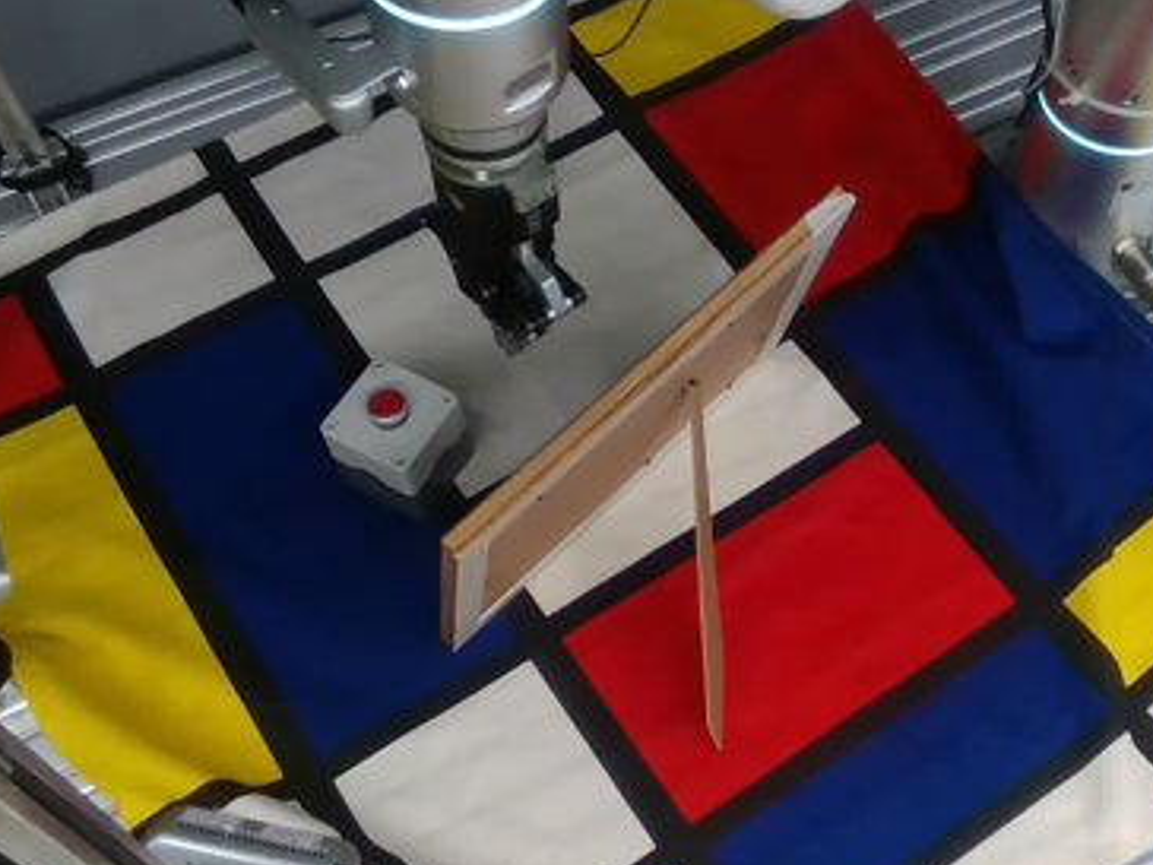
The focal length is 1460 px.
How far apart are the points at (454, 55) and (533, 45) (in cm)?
3.9
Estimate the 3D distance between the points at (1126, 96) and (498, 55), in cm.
51.1
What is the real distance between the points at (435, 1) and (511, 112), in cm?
8.1
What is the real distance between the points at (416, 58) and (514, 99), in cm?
5.3
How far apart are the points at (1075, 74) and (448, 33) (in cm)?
51.7
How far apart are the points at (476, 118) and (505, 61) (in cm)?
3.9
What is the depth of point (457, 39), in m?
0.698
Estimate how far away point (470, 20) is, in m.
0.679
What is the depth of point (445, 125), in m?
0.739
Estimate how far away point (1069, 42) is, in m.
1.032
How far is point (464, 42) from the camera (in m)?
0.699
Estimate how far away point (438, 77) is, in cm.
71.0
